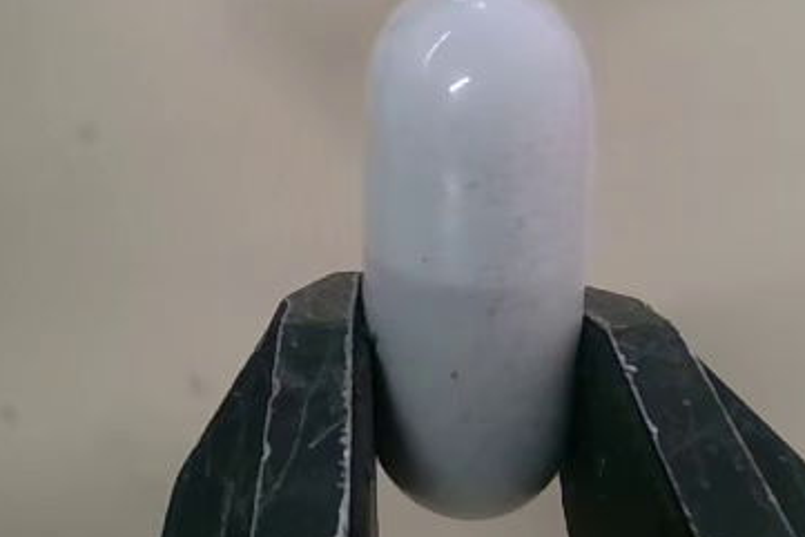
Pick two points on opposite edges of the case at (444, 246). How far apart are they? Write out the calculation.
Real size: about 2.0 cm
Edge pixels: (365, 243), (587, 253)
Apparent size = sqrt((587 - 365)^2 + (253 - 243)^2) = 222 px
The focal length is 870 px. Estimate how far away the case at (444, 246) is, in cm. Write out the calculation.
Distance = focal length * real size / apparent size = 870 * 2.0 / 222 = 7.8 cm
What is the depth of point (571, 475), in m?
0.081
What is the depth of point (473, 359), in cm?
7.5
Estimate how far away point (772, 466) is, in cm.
6.4
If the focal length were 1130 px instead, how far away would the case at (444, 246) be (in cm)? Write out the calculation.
Distance = focal length * real size / apparent size = 1130 * 2.0 / 222 = 10.2 cm
